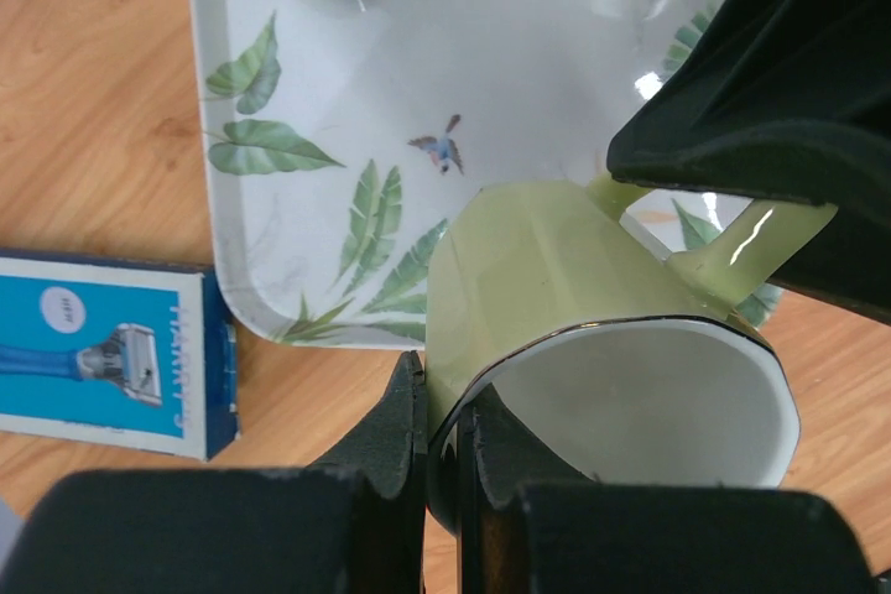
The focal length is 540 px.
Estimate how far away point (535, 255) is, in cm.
12.5
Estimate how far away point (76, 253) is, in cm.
33.8
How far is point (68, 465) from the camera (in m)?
0.370
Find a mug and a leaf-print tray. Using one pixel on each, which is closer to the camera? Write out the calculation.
Mug: at (642, 380), depth ≈ 15.3 cm
Leaf-print tray: at (387, 104), depth ≈ 28.9 cm
Comparison: 15.3 < 28.9
Answer: mug
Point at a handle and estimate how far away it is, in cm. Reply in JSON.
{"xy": [12, 361], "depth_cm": 32.6}
